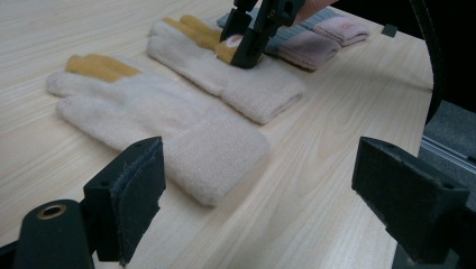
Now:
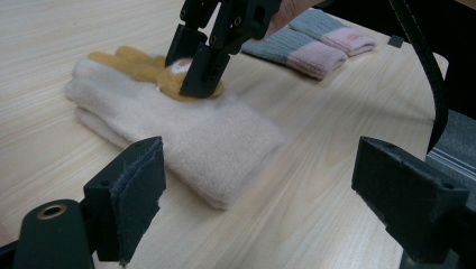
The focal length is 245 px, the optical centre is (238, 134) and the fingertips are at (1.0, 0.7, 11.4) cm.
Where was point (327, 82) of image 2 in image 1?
[319, 73]
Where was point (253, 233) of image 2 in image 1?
[242, 232]
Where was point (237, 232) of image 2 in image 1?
[226, 230]
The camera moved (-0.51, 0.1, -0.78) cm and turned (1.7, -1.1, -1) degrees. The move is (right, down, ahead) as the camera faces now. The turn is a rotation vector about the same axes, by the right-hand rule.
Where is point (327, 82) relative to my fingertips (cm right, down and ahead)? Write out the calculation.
Same point in image 1: (319, 73)
Lens distortion: small
With the camera's turn undone = (319, 73) rotated by (-1.7, 1.1, 1) degrees = (325, 82)
Shift in x = 325 - 327 = -2 px, too small to triangulate
Depth: about 29.5 cm
Right of the camera: about 10.8 cm
Down from the camera: about -6.4 cm
From the fingertips = (right, down, depth) - fingertips = (10.8, -6.4, 29.5) - (1.0, 0.7, 11.4) = (9.8, -7.1, 18.1) cm
Between the fingers? no
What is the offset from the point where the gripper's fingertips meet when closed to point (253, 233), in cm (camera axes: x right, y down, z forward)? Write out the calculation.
Same point in image 1: (242, 232)
Lens distortion: small
With the camera's turn undone = (242, 232) rotated by (-1.7, 1.1, 1) degrees = (245, 241)
Shift in x = 245 - 253 = -8 px, too small to triangulate
Depth: about 15.8 cm
Right of the camera = (x - centre x) * depth / focal length = (253 - 238) * 15.8 / 245 = 1.0 cm
Down from the camera = (y - centre y) * depth / focal length = (233 - 134) * 15.8 / 245 = 6.4 cm
From the fingertips = (right, down, depth) - fingertips = (1.0, 6.4, 15.8) - (1.0, 0.7, 11.4) = (0.0, 5.7, 4.4) cm
Between the fingers? no
